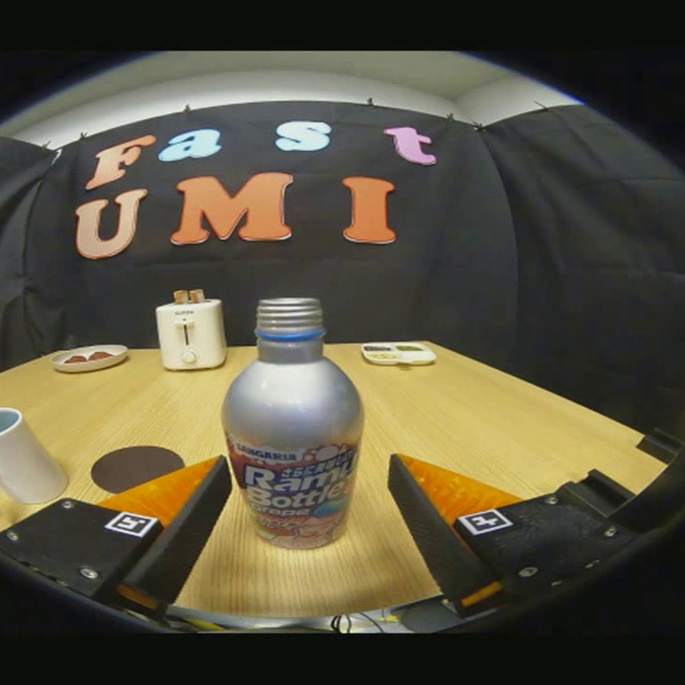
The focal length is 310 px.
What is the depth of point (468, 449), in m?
0.289
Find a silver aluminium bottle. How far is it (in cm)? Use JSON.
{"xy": [293, 428], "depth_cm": 12.5}
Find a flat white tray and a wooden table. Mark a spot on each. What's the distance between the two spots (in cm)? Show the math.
Flat white tray: pixel (398, 354), depth ≈ 69.3 cm
Wooden table: pixel (493, 419), depth ≈ 35.5 cm
Difference in the image plane ≈ 10.5 cm
Depth difference = 69.3 - 35.5 = 33.8 cm
Total distance = √(difference in the image plane² + depth difference²) = √(10.5² + 33.8²) = 35.4 cm
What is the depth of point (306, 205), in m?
0.827
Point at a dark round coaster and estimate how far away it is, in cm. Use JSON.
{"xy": [133, 466], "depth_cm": 26.5}
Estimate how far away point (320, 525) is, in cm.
15.4
